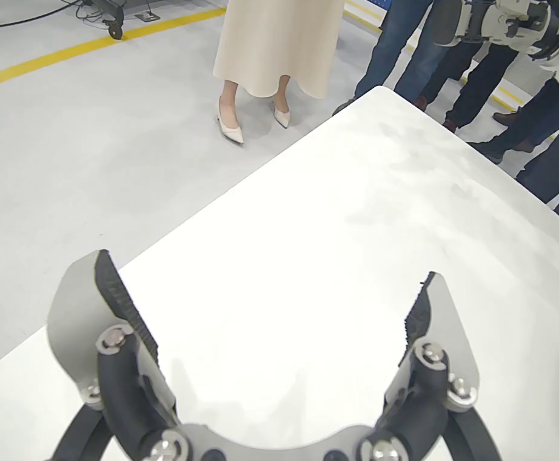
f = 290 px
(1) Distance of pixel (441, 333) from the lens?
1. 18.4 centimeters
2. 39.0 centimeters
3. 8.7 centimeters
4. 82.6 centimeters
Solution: 3. 8.7 centimeters
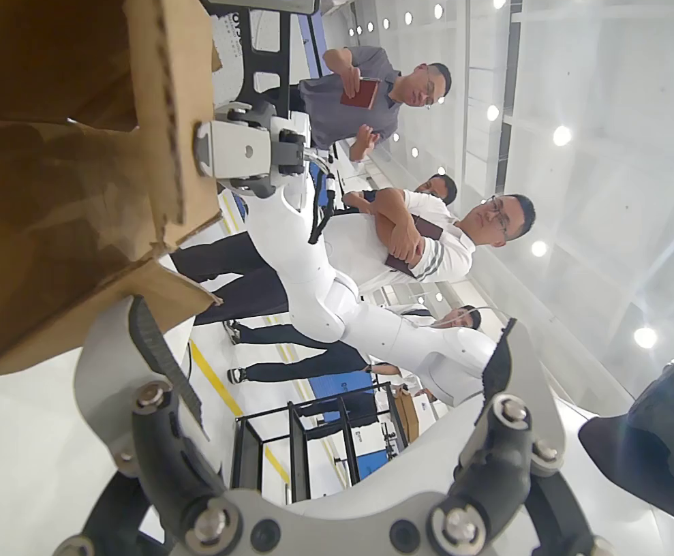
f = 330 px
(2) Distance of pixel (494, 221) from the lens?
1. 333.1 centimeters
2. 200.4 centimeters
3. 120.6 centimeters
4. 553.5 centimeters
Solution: 3. 120.6 centimeters
